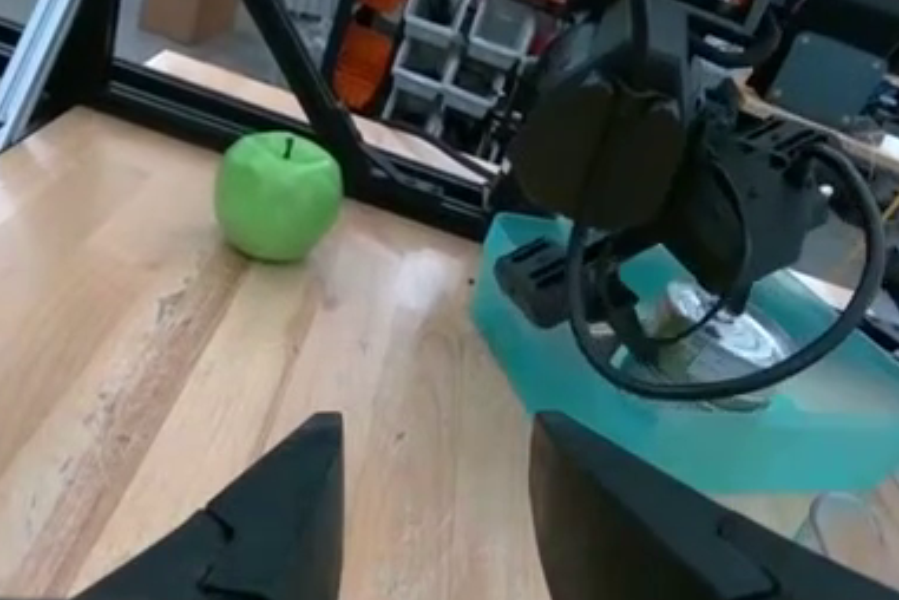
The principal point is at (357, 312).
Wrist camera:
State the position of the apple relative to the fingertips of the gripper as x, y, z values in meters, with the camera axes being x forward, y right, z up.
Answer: (0.344, -0.058, 0.091)
